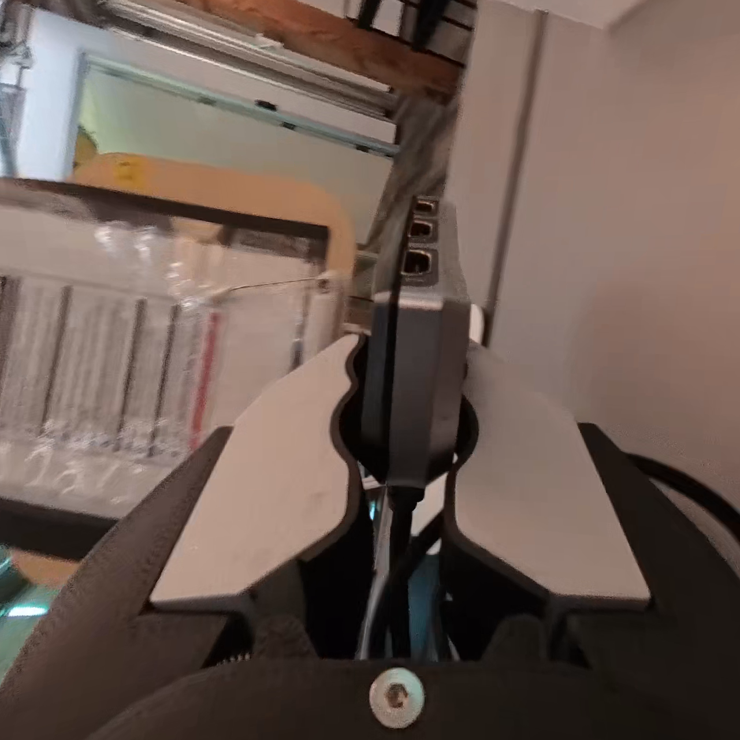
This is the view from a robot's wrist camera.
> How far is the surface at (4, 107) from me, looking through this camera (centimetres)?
305.9
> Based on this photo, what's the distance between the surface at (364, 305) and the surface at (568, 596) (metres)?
2.772
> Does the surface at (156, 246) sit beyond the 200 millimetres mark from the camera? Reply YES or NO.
YES
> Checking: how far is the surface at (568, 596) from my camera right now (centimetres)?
6.1
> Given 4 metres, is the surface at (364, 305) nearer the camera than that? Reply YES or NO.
YES
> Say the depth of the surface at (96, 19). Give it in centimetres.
380.0
